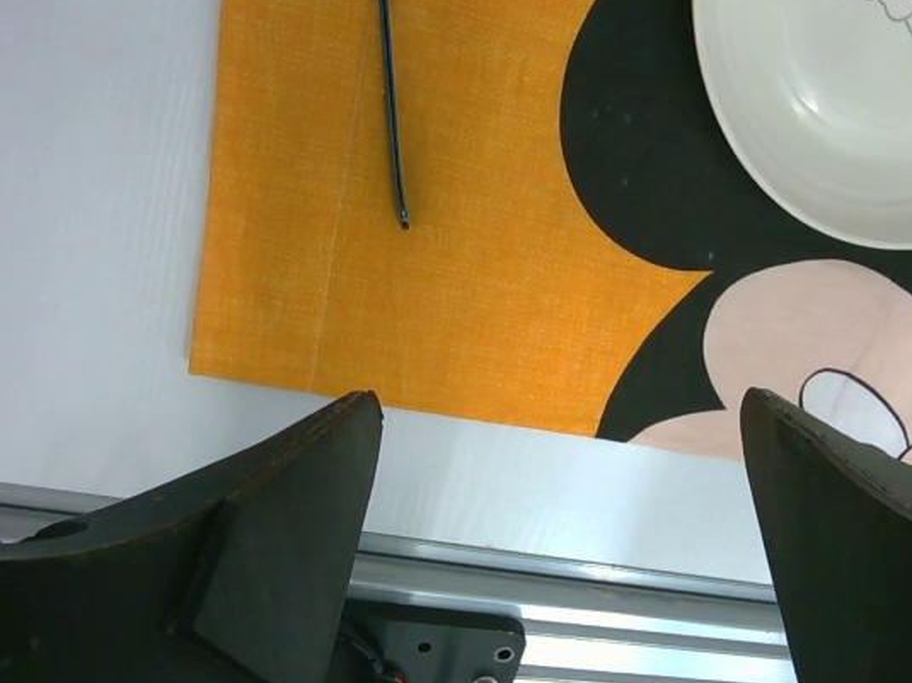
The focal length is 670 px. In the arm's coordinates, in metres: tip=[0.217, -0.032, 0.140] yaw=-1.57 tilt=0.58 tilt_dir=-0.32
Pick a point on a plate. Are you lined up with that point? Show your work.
Plate: at (895, 62)
Going straight down, the gripper lands at: (498, 270)
Error right in the picture ≈ 0.159 m
Error up in the picture ≈ 0.077 m
Picture right, in the arm's axes = (cos(yaw), sin(yaw)) = (cos(-1.57), sin(-1.57)) = (0.001, -1.000)
Picture up, in the arm's axes = (-sin(yaw), cos(yaw)) = (1.000, 0.001)
Move = error right × picture right + error up × picture up = 0.159 × (0.001, -1.000) + 0.077 × (1.000, 0.001) = (0.077, -0.159) m
Target = tip + move = (0.217, -0.032) + (0.077, -0.159) = (0.294, -0.191) m
Length of the move = √(0.077² + (-0.159)²) = 0.177 m
Lined up (within 0.02 m)? 0.177 ≥ 0.02, so no
